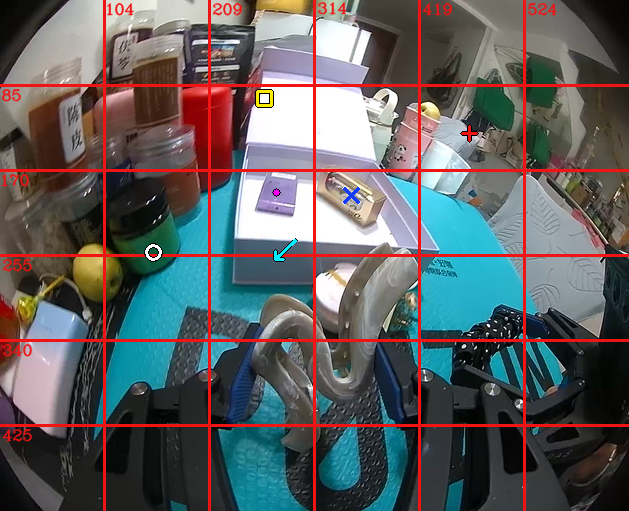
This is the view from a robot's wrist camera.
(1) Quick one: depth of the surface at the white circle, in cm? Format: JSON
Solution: {"estimate_cm": 19.7}
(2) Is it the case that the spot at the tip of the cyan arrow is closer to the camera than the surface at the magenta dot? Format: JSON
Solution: {"estimate": true}
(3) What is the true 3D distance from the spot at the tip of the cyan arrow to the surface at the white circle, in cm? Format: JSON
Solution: {"estimate_cm": 12.3}
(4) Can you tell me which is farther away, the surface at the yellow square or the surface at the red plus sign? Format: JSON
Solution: {"estimate": "surface at the red plus sign"}
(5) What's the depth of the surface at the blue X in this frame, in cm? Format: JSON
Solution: {"estimate_cm": 32.9}
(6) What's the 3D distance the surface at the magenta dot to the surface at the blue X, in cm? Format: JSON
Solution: {"estimate_cm": 10.5}
